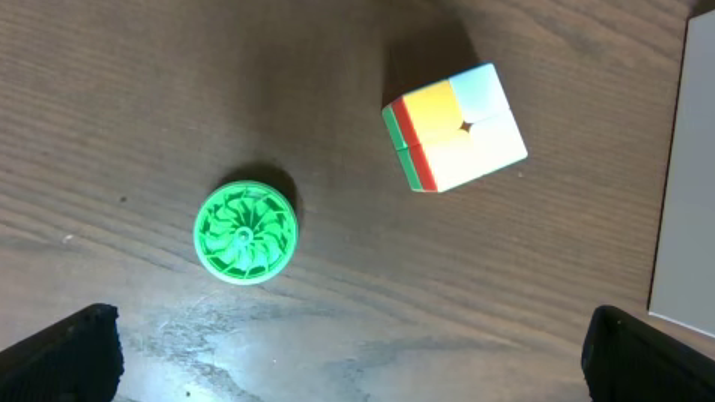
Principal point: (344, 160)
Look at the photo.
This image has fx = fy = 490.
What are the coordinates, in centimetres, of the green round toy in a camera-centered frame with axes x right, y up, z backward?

(-4.9, -3.2, -24.1)

